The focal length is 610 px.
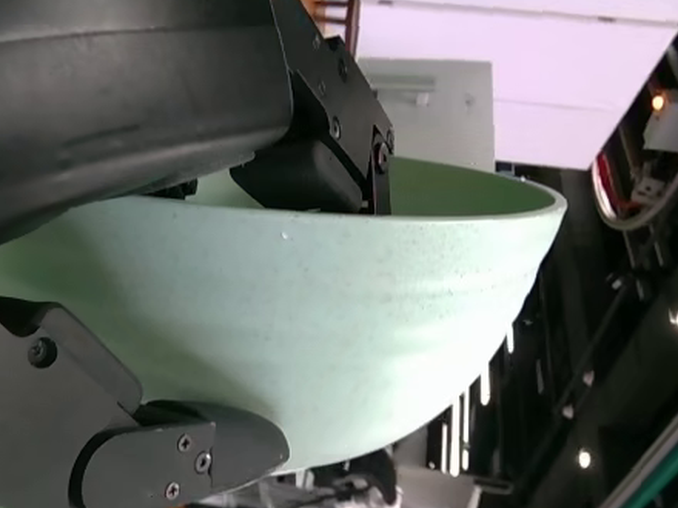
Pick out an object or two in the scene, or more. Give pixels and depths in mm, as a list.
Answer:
- pale green bowl (312, 314): 138 mm

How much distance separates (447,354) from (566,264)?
6206 millimetres

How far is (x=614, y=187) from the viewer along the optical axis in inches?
229.98

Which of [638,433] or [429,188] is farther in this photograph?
[638,433]

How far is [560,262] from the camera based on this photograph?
6128mm

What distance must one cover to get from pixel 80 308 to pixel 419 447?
693.2cm

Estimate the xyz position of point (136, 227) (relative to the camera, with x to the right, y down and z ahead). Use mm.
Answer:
(-43, -6, 127)

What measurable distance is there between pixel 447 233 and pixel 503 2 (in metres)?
1.996

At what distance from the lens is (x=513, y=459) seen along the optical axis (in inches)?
264.03

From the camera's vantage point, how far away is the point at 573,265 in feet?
19.140

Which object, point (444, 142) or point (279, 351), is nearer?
point (279, 351)

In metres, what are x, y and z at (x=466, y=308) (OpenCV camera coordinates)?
(0.032, 0.014, 0.156)

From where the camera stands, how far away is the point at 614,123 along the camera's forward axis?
2.235 meters

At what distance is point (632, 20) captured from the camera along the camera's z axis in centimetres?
191.5

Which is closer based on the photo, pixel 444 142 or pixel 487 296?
pixel 487 296

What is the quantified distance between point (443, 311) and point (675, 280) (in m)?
4.872

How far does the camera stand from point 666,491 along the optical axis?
4.204 m

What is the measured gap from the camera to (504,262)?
0.159 metres
